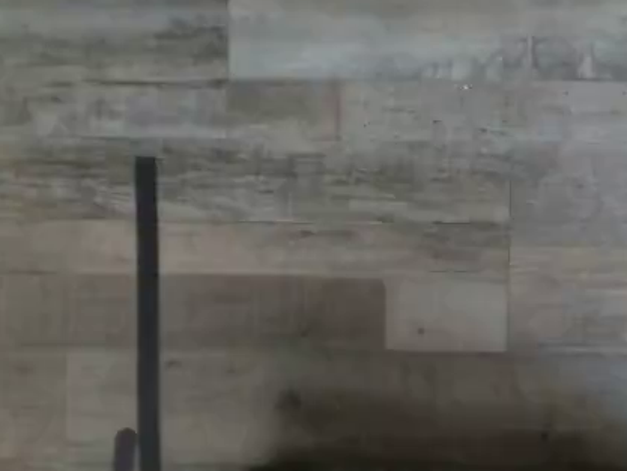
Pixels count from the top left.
[request] Say the depth of pixel (233,18). Answer in millimetres. A rough figure will do. Just the number.
[reply] 783
[request] Let me know the depth of pixel (211,151). Answer in millimetres. A rough figure will do. Just the number.
[reply] 789
[request] Checking: how far is pixel (384,112) from my camera right now? Answer in millimetres. A rough figure will do. Just the number.
[reply] 779
[request] How far from pixel (384,112) is pixel (233,18)? Answer in millimetres. A rough figure will do. Just the number.
[reply] 153
[request] At what distance from the camera does pixel (271,244) appear? Answer in millimetres. A rough figure will do. Just the number.
[reply] 791
[request] What's the distance to pixel (576,282) from the camera position? Answer in millimetres. A rough figure will do. Just the number.
[reply] 775
[request] What's the depth of pixel (600,310) in this frame? Answer in millimetres. A rough figure will do. Just the number.
[reply] 776
